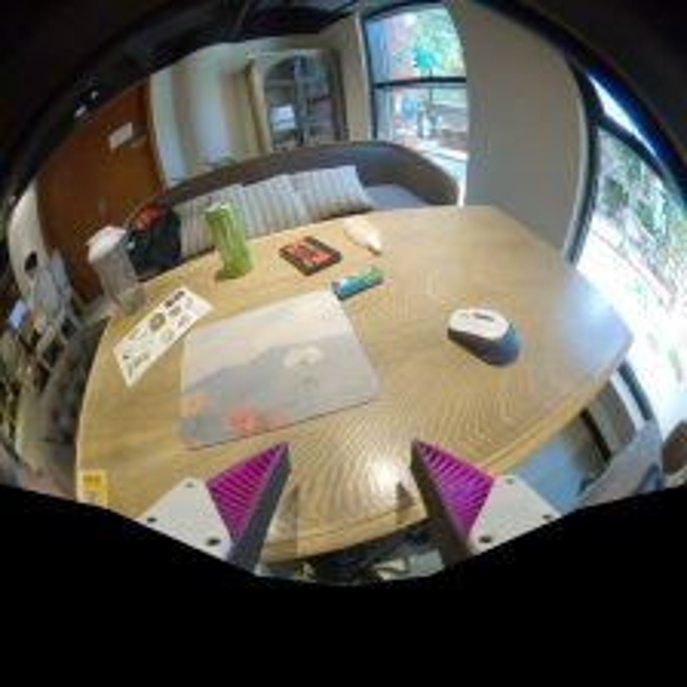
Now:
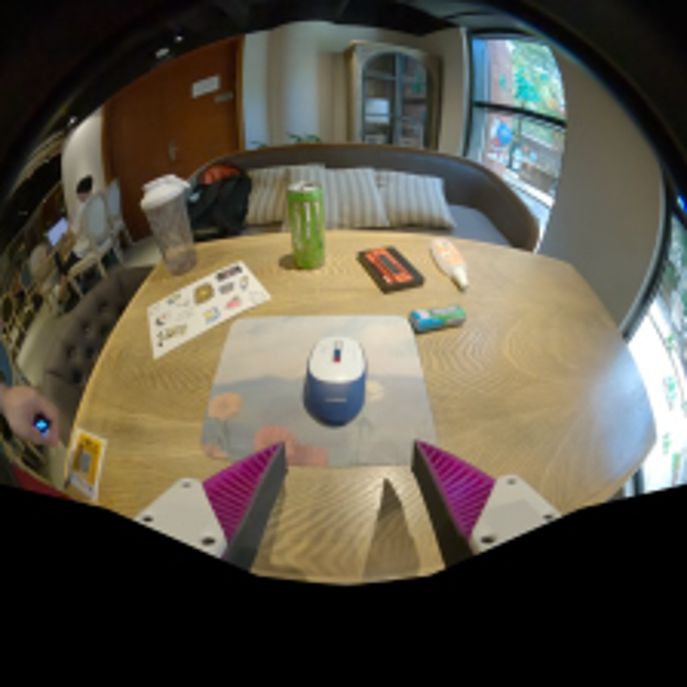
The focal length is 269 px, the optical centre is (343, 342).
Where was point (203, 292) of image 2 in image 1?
[157, 321]
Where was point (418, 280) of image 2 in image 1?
[336, 257]
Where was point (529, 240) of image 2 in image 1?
[449, 197]
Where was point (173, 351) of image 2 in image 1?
[142, 375]
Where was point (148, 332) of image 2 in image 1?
[119, 368]
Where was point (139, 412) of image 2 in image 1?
[126, 435]
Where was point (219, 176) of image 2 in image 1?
[148, 219]
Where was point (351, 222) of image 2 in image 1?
[276, 228]
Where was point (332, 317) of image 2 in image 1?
[267, 307]
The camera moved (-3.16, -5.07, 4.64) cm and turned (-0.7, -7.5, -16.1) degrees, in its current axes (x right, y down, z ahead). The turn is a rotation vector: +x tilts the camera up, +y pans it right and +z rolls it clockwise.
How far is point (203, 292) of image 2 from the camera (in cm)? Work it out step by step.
In image 1: (157, 321)
Lens distortion: too large to triangulate
Estimated depth ≈ 43.8 cm
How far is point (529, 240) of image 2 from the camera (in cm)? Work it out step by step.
In image 1: (449, 197)
Lens distortion: too large to triangulate
Estimated depth ≈ 93.3 cm
